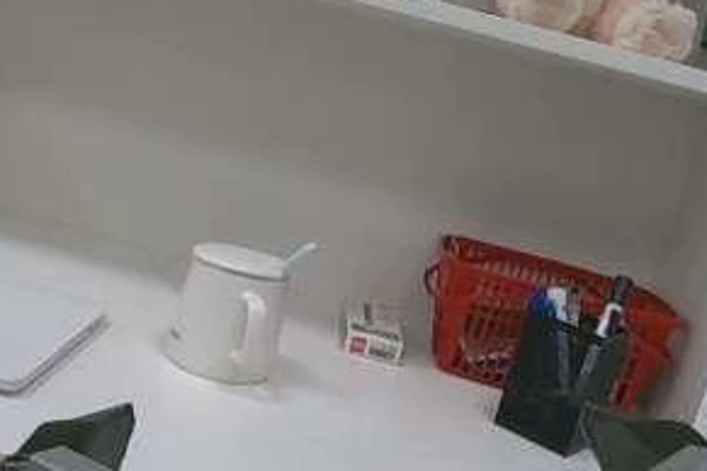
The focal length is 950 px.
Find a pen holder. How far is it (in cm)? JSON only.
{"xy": [564, 370], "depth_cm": 80.5}
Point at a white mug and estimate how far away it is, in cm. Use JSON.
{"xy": [224, 331], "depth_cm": 75.8}
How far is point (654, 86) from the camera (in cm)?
91.1
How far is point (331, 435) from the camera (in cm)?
72.0
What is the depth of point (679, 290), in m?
0.99
